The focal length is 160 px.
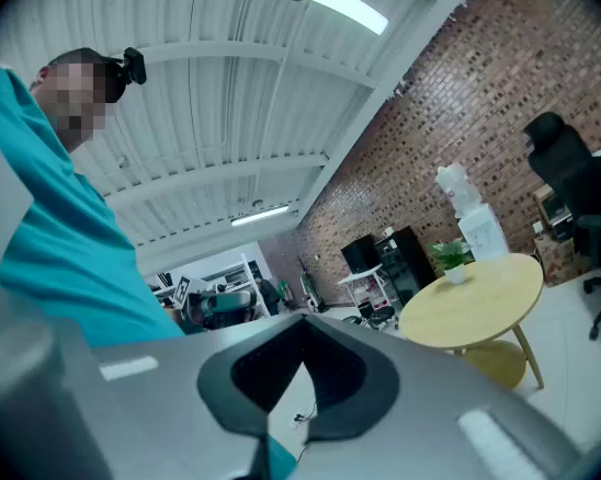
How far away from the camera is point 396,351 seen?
6.0cm

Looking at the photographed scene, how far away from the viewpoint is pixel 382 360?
0.06m

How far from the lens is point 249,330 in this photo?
3.25 inches

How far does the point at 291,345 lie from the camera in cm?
9.2

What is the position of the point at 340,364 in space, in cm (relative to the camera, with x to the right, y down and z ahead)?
(2.0, 6.3, 7.2)

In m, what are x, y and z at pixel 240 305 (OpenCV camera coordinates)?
(-0.101, 0.110, 0.264)

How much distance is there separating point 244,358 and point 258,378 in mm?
19

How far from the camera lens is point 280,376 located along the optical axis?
3.20 inches

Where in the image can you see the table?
(474,297)

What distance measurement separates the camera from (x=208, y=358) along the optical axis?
0.06 meters

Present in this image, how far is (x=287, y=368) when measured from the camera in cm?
8.8

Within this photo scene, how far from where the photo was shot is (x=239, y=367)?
5.7cm
